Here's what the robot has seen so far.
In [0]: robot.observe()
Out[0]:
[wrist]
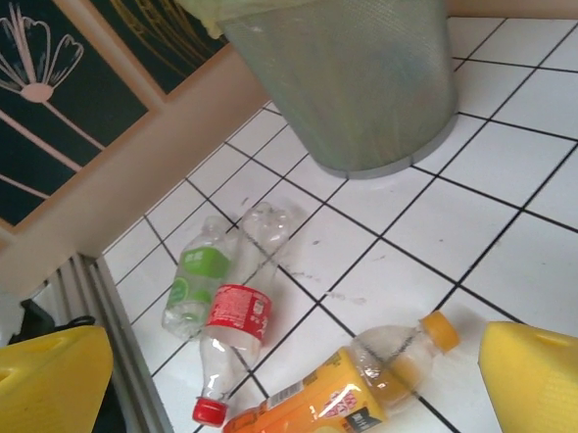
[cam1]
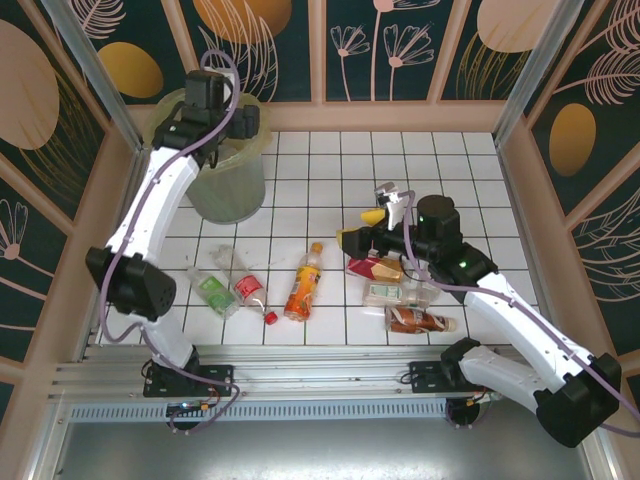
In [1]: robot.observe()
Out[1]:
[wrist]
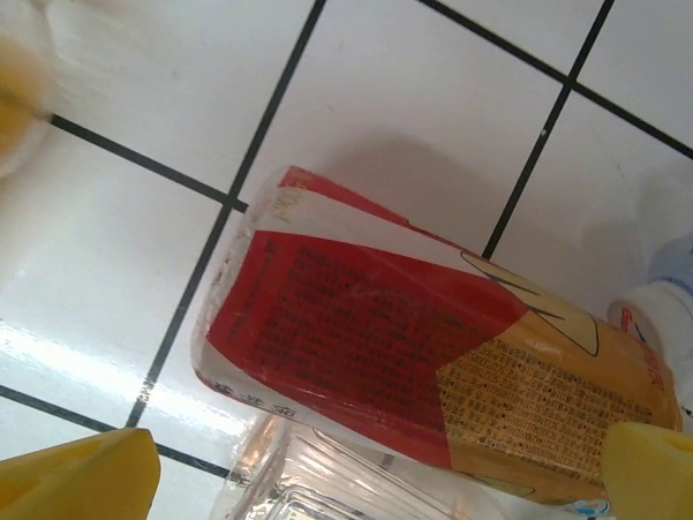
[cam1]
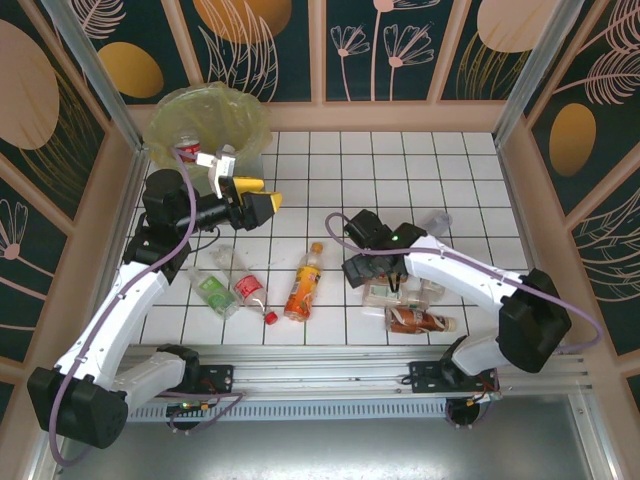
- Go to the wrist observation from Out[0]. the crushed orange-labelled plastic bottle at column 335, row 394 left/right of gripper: right
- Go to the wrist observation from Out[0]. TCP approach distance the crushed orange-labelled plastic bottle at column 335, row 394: 12.3 centimeters
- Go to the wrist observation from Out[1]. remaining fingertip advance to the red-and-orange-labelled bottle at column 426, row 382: 2.3 centimeters
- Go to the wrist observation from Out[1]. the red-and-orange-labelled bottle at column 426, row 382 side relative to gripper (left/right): right
